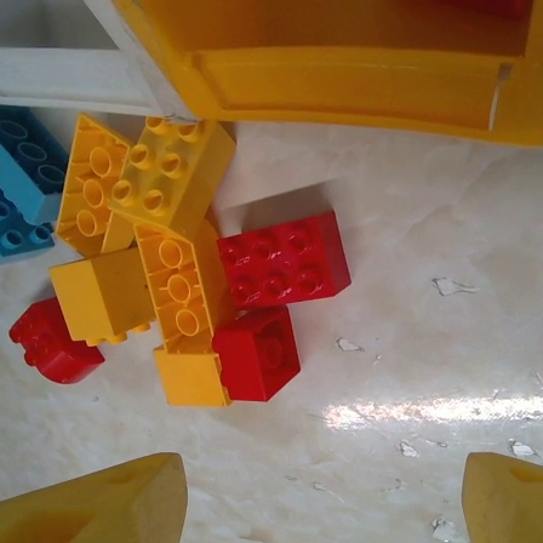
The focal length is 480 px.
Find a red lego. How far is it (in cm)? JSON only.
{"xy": [63, 360], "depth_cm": 27.1}
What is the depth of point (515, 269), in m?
0.173
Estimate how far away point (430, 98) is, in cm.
13.3
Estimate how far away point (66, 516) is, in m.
0.070
